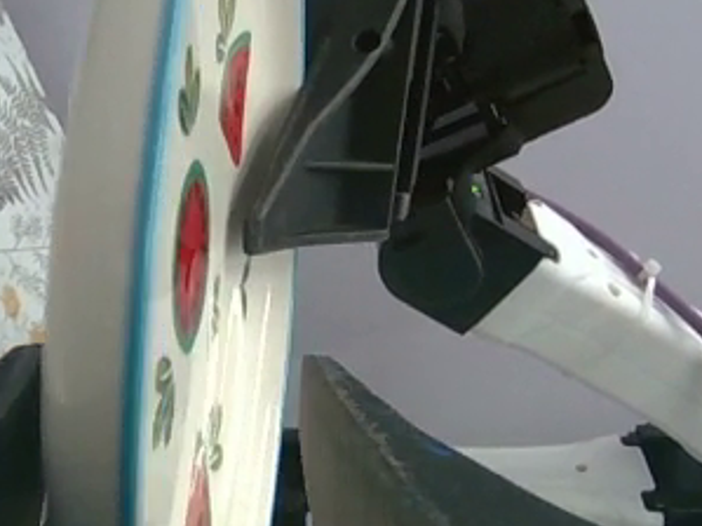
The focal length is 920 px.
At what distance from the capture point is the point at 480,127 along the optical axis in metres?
0.40

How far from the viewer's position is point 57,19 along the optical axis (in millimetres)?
716

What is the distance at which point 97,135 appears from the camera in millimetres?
93

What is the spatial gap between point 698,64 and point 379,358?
34.8 centimetres

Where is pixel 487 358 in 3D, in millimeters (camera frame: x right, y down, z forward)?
(116, 84, 850)

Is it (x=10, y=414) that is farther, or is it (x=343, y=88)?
(x=343, y=88)

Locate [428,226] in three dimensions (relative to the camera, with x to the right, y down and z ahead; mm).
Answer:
(31, -15, 406)

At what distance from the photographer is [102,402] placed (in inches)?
3.98

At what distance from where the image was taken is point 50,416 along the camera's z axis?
102mm

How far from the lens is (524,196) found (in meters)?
0.46

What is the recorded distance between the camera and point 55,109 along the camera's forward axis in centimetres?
72.2

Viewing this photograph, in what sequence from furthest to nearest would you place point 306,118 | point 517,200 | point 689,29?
point 689,29
point 517,200
point 306,118

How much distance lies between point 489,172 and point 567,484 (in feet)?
0.67

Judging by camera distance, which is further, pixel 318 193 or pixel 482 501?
pixel 318 193

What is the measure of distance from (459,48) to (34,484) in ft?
0.98

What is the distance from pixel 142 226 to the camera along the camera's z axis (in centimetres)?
9.4

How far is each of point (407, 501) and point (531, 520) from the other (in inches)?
0.43

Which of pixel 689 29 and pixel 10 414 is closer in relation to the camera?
pixel 10 414

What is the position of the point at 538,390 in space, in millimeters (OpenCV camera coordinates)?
(162, 114, 862)

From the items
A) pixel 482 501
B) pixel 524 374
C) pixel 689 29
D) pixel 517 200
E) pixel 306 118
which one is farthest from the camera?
pixel 524 374

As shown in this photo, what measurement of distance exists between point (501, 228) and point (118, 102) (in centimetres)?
34.0

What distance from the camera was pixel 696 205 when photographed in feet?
2.57

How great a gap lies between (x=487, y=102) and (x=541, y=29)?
0.115 ft
